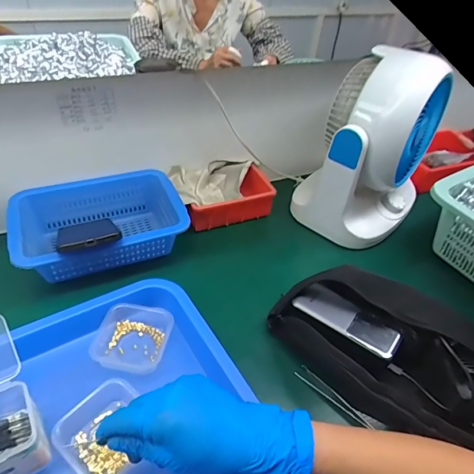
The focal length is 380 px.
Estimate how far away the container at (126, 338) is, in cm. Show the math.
Endpoints: (142, 306), (119, 370)
Physical size ≈ 8.1 cm
Apparent size = √((142 − 119)² + (370 − 306)²) = 68 px
Distance from the camera = focal length × physical size / apparent size = 380 × 8.1 / 68 = 45.3 cm
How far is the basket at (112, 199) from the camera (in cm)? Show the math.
Endpoints: (7, 244), (187, 211)
Physical size ≈ 26.9 cm
Apparent size = √((187 − 7)² + (244 − 211)²) = 183 px
Distance from the camera = focal length × physical size / apparent size = 380 × 26.9 / 183 = 55.9 cm
